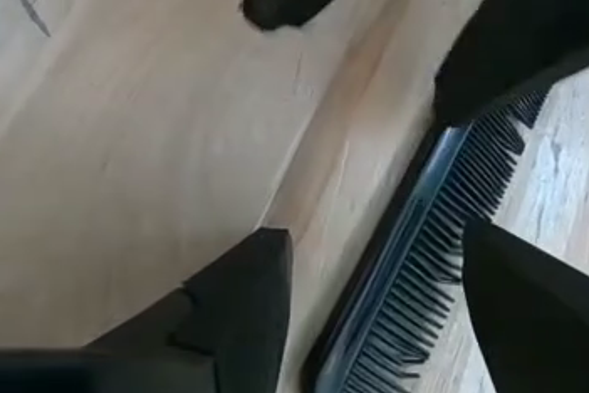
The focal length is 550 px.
[request] In the gripper frame, how far must I translate up or down so I'm aligned with the black plastic comb near (x=393, y=308) (cm)?
[reply] down 2.1 centimeters
[request] How far is the black plastic comb near (x=393, y=308) in front of your fingers, counting only the direction they point (cm)?
[reply] 0.6 centimeters
[request] Where is the black plastic comb near (x=393, y=308) left-right relative to the gripper fingers, and how far (cm)?
[reply] right 0.6 centimeters
